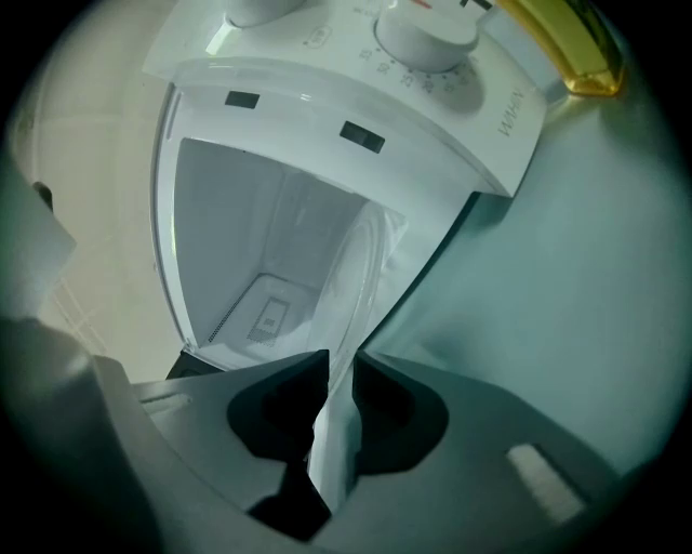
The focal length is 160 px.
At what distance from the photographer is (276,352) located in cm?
26.6

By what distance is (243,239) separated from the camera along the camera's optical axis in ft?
0.861

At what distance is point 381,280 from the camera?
4.90 inches

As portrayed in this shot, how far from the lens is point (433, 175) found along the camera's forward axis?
83 millimetres

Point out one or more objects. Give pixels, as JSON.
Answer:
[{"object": "plate", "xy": [356, 282]}, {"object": "control dials", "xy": [422, 38]}]

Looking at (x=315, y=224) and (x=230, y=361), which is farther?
(x=315, y=224)

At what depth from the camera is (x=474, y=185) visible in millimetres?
82

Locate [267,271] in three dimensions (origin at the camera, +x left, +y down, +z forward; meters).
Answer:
(0.203, -0.001, 0.405)

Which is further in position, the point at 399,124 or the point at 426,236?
the point at 426,236

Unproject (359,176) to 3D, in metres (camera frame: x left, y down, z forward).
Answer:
(-0.008, -0.054, 0.086)

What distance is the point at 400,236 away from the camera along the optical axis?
0.105 meters

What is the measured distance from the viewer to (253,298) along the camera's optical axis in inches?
13.28

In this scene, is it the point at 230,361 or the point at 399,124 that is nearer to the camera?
the point at 399,124

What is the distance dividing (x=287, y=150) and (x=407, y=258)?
103 mm

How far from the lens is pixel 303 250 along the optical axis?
1.275 feet

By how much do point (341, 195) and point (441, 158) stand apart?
0.886ft

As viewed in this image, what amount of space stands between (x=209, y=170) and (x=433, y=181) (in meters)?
0.184

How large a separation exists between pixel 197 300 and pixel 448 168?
0.286 m
